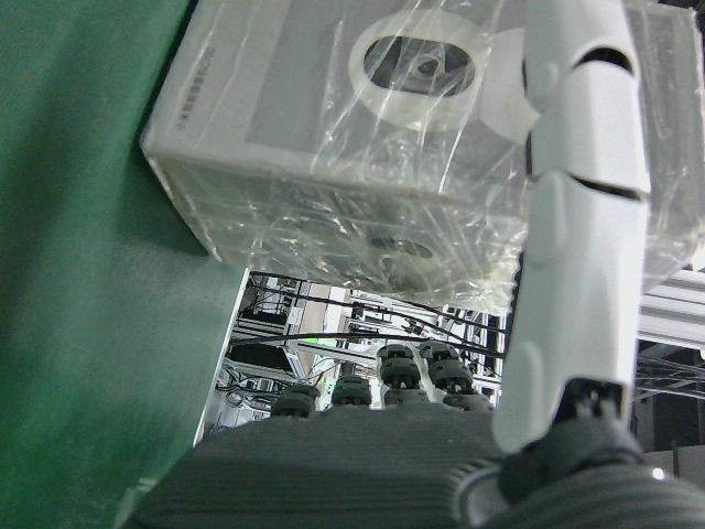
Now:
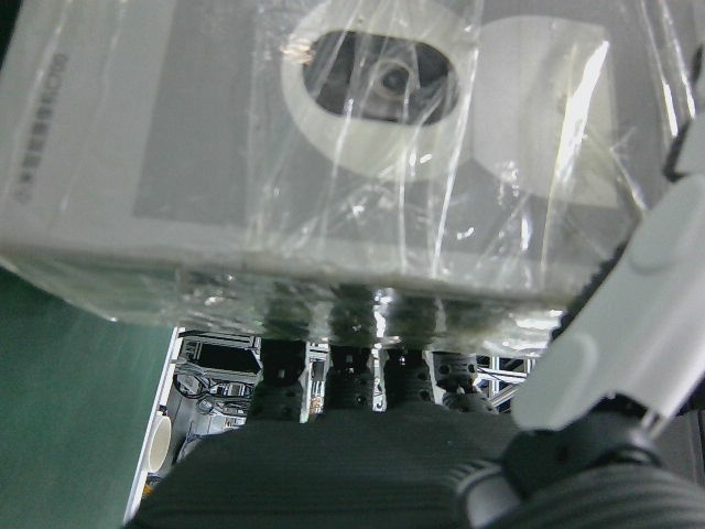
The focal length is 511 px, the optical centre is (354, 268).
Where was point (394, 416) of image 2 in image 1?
on the gripper
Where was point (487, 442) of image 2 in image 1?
on the gripper
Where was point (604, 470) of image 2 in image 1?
on the gripper
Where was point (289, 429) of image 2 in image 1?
on the gripper
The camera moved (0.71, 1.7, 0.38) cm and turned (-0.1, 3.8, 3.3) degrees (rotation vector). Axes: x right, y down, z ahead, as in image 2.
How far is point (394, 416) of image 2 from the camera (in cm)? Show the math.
In image 1: it moves with the camera, so can't triangulate
Depth by eye ≈ 11.3 cm
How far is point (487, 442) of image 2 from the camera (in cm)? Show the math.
In image 1: it moves with the camera, so can't triangulate
Depth by eye ≈ 10.2 cm
